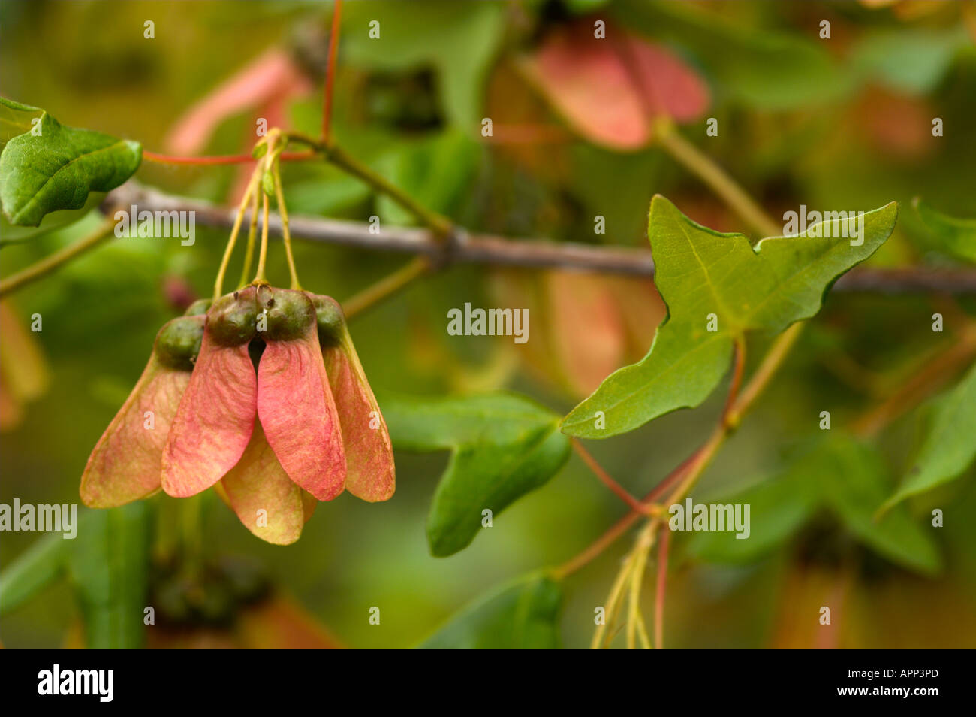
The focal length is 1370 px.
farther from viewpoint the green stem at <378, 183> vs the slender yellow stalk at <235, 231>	The green stem
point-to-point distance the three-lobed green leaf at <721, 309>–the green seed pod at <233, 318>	2 inches
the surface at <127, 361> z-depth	9 inches
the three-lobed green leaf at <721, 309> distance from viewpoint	6 inches
